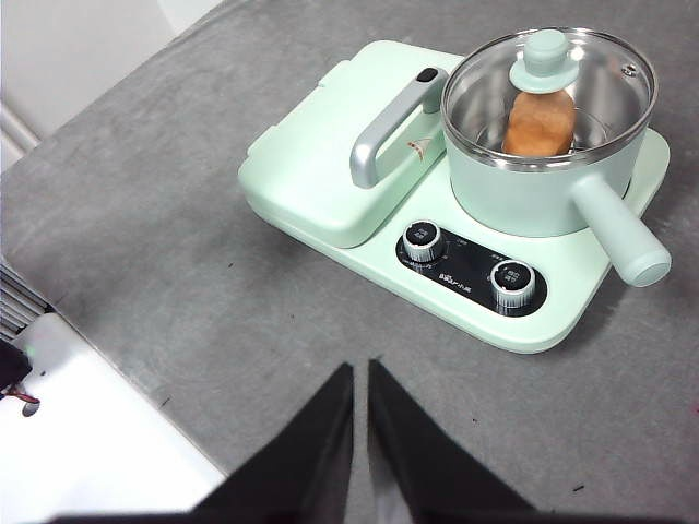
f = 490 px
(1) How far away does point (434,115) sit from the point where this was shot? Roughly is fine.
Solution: 48 cm
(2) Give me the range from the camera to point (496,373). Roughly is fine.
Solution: 41 cm
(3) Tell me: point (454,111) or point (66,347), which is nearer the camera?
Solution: Point (454,111)
